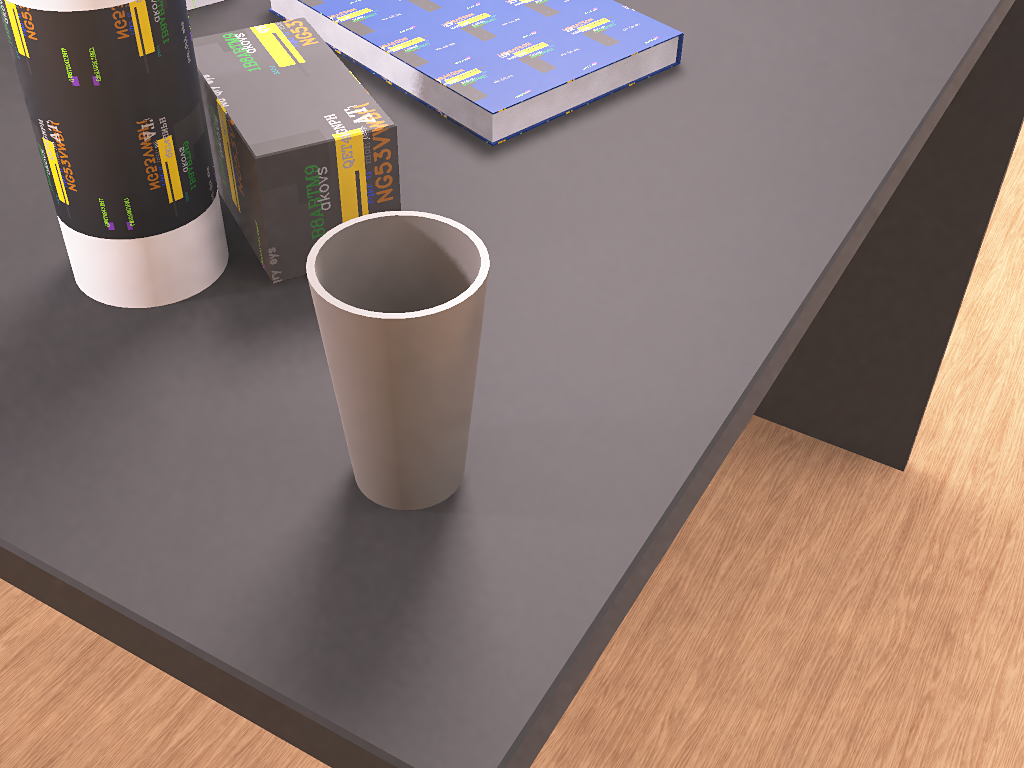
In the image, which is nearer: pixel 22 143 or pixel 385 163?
pixel 385 163

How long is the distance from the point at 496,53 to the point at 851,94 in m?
0.224

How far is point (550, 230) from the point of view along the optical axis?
63.2 cm

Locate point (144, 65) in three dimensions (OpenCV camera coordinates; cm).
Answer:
(-15.4, -13.4, 50.2)

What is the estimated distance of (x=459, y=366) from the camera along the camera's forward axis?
0.435m

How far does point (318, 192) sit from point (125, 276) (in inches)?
3.89

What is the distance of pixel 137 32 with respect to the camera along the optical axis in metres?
0.493

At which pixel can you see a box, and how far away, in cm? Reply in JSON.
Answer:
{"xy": [293, 140], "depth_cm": 55.6}

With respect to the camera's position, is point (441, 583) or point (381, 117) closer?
point (441, 583)

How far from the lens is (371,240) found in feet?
1.488

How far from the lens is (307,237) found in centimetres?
58.4

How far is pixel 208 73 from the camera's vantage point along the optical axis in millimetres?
603

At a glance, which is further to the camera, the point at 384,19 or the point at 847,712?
the point at 847,712

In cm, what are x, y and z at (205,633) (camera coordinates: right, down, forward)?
(-11.2, 9.1, 43.6)

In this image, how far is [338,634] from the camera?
43.7cm

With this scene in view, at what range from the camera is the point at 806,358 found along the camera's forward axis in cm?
164.4

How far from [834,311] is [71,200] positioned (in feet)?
3.962

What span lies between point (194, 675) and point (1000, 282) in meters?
1.844
